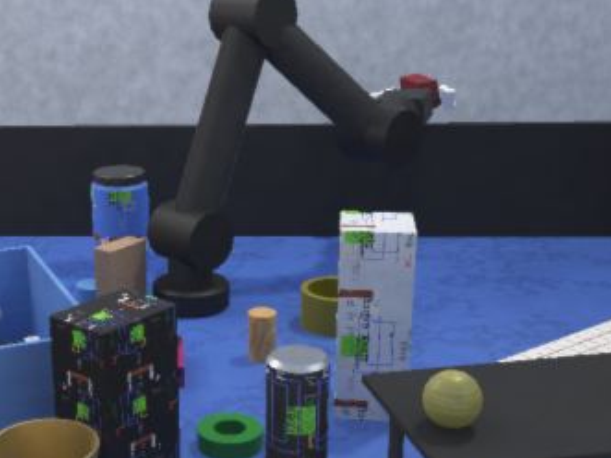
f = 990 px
What depth would a depth sensor at the camera report for the surface at 390,455, in cm? Tell me briefly.
85.0 centimetres from the camera.
From where this photo was taken, how far away is the jar at 120,205, in cm? Tell me briefly.
Somewhere near 138.9 centimetres.
does the box at 371,307 sit closer to the lens than the surface at 418,359 does
Return a boolean.
True
quick check: the surface at 349,455 or the surface at 237,209 closer to cam? Answer in a sentence.
The surface at 349,455 is nearer the lens.
